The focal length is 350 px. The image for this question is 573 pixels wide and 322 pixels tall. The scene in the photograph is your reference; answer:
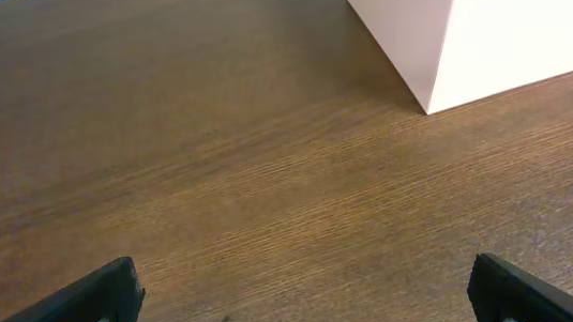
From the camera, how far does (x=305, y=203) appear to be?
242mm

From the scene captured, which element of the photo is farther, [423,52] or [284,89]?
[284,89]

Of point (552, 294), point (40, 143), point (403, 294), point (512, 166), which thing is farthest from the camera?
point (40, 143)

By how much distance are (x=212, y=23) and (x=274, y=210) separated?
25.3cm

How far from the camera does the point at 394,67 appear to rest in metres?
0.302

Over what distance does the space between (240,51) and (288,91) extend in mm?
82

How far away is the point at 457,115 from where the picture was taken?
0.262 meters

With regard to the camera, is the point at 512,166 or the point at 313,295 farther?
the point at 512,166

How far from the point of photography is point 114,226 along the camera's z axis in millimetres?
260

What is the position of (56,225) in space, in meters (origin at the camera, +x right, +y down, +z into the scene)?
(-0.171, 0.048, 0.269)

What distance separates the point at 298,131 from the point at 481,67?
142 millimetres

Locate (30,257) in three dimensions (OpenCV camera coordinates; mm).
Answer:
(-180, 68, 258)

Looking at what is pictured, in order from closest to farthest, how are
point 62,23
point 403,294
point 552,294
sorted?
point 552,294 → point 403,294 → point 62,23

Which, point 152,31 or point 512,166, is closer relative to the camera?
point 512,166

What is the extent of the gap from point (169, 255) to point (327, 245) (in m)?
0.105

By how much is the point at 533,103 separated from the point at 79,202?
0.360 meters

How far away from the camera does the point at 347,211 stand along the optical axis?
233 mm

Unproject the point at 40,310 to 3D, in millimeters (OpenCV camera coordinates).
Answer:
(-46, 28, 69)

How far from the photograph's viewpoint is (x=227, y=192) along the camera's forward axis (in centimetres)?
25.9

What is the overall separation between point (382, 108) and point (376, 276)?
0.136 metres

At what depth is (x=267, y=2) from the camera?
398mm

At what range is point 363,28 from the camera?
34.2cm

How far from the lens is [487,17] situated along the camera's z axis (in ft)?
0.656
